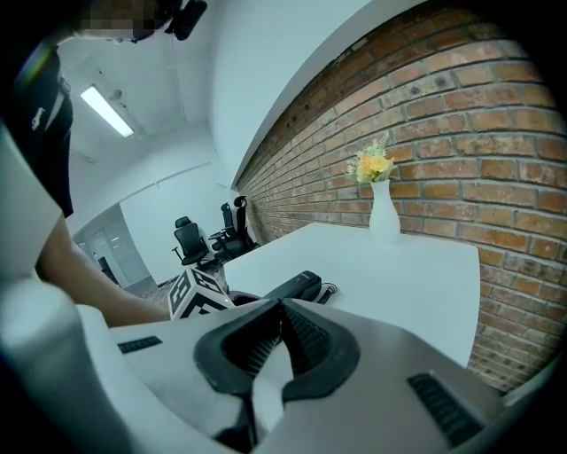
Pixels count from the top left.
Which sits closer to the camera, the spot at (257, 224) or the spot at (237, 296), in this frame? The spot at (237, 296).
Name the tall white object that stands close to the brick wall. A vase holding flowers
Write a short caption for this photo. A gripper reaches over a white table with a vase of flowers beside a brick wall.
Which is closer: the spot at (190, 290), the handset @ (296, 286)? The spot at (190, 290).
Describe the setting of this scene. It is an indoor, office-like room with white walls, a brick wall and black office chairs in the background.
